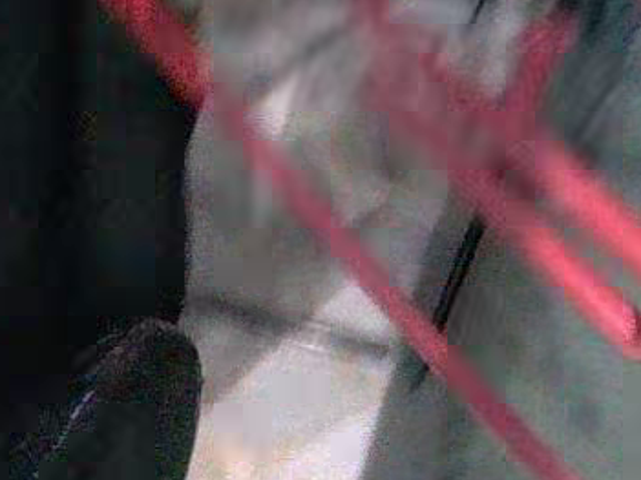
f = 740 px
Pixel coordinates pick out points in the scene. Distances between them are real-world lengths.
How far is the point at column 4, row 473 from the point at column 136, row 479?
The distance is about 0.7in.

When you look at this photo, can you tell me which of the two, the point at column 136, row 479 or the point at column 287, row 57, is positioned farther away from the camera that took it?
The point at column 287, row 57, it's more distant.

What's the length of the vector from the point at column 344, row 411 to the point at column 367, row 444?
1.7in

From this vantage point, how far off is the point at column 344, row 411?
The point at column 344, row 411 sits about 31.4in away.

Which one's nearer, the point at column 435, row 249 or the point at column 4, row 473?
The point at column 4, row 473 is nearer the lens.

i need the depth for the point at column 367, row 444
Depth: 30.7in.

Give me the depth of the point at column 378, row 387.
Close to 32.1in.

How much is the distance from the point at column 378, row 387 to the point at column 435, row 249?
8.0in or so.

